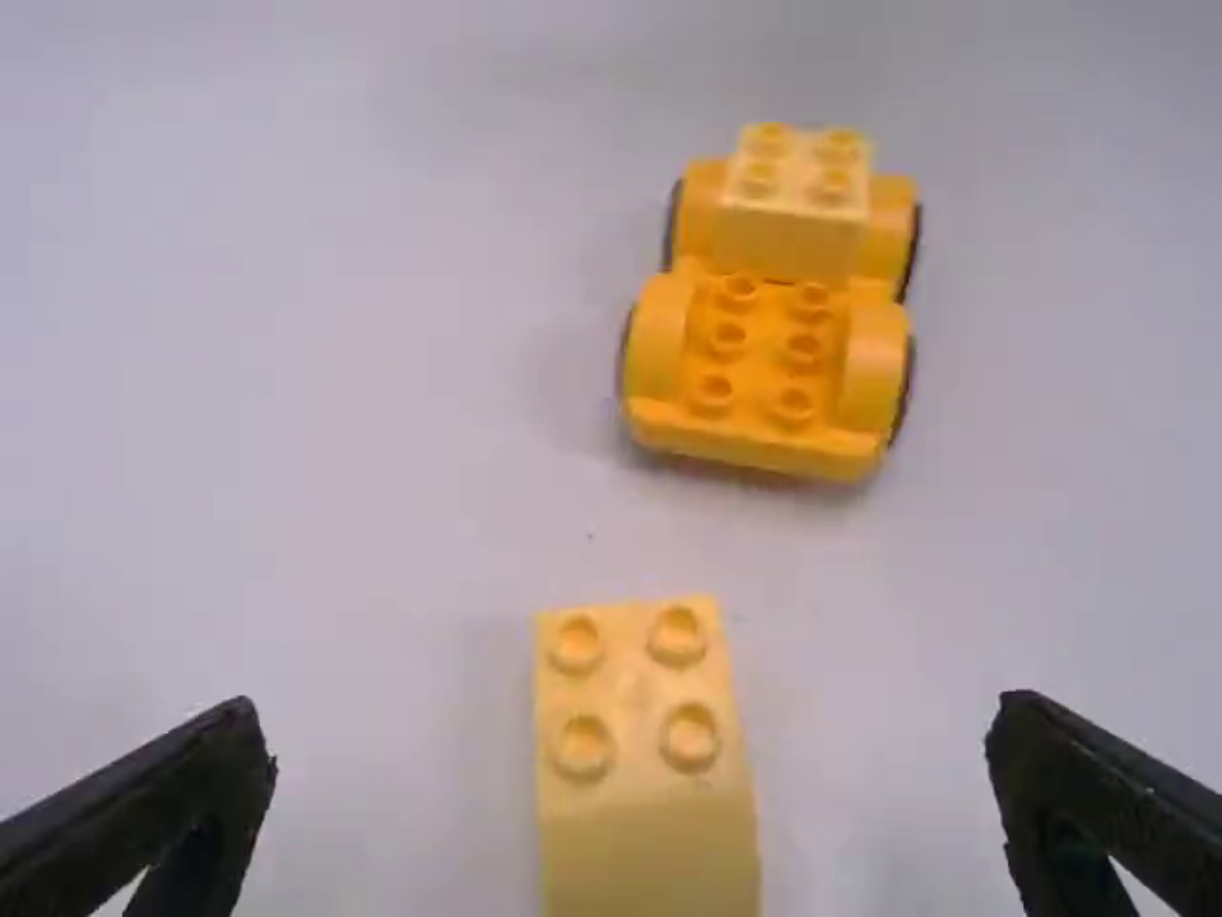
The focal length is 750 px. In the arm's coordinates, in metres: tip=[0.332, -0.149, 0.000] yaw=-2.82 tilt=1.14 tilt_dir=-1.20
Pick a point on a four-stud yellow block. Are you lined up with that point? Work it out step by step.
Four-stud yellow block: pixel (646, 803)
Spot straight below the gripper: (644, 779)
Error right in the picture ≈ 0.001 m
Error up in the picture ≈ -0.003 m
Picture right, in the arm's axes = (cos(yaw), sin(yaw)) = (cos(-2.82), sin(-2.82)) = (-0.949, -0.316)
Picture up, in the arm's axes = (-sin(yaw), cos(yaw)) = (0.316, -0.949)
Move = error right · picture right + error up · picture up = 0.001 · (-0.949, -0.316) + (-0.003) · (0.316, -0.949) = (-0.002, 0.003) m
Goal = tip + move = (0.332, -0.149) + (-0.002, 0.003) = (0.330, -0.146) m
Length of the move = √((-0.002)² + 0.003²) = 0.004 m
Lined up (within 0.02 m)? 0.004 < 0.02, so yes
